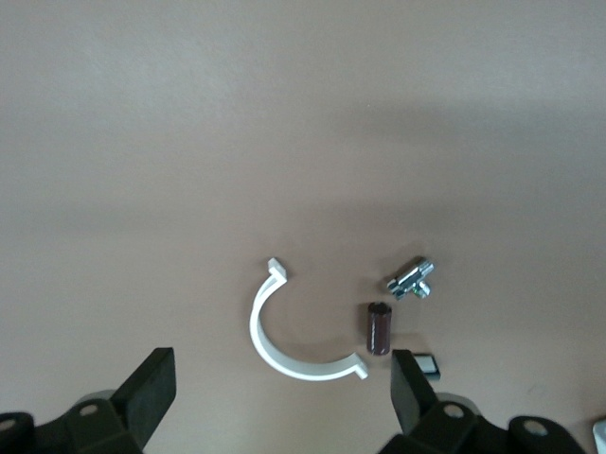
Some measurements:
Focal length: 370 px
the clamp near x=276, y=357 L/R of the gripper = left
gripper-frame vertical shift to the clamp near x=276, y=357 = down 0.128 m
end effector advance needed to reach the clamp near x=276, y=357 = 0.297 m
